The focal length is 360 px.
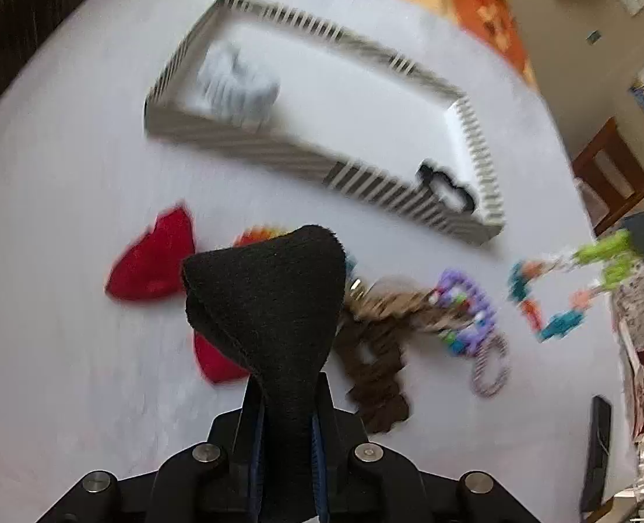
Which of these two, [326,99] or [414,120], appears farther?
[414,120]

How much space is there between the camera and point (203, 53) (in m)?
0.297

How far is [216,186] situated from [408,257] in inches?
6.43

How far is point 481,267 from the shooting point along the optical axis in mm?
338

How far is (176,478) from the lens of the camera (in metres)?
0.060

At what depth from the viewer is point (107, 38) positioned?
260mm

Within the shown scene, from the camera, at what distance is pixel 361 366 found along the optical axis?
21.0 cm

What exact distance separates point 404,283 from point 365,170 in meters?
0.093

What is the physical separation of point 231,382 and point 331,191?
169 mm

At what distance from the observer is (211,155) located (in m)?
0.253

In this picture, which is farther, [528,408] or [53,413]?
[528,408]

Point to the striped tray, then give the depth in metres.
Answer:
[405,191], 0.282 metres

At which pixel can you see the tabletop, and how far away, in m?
(27, 308), 0.155 m

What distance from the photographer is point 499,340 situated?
303mm

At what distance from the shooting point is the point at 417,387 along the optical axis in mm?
248

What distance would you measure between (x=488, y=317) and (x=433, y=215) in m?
0.104

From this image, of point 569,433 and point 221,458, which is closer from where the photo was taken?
point 221,458

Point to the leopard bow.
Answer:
(399, 304)

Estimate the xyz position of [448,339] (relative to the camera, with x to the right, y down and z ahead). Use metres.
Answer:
(0.103, 0.061, 0.272)

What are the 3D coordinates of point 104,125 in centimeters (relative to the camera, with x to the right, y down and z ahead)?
(-16.3, -10.9, 22.4)
